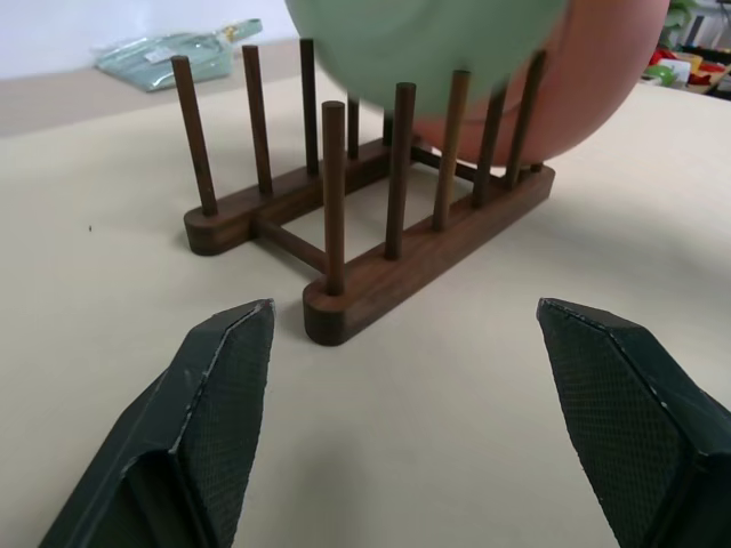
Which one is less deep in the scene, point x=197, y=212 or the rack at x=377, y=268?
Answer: the rack at x=377, y=268
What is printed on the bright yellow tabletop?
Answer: The tabletop is pale cream, not bright yellow, and no print is visible.
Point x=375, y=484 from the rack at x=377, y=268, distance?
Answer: 9.8 cm
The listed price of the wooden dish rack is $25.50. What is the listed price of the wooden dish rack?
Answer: The listed price is $25.50.
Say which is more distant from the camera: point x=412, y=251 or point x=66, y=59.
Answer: point x=66, y=59
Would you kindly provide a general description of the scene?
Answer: A dark wooden rack with upright pegs stands on a pale tabletop, with a green and a pinkish-red rounded object resting in its far end. Two dark gripper fingers extend into the foreground. A clear plastic packet with bluish-green contents lies in the background, and assorted colourful items are visible at the upper right.
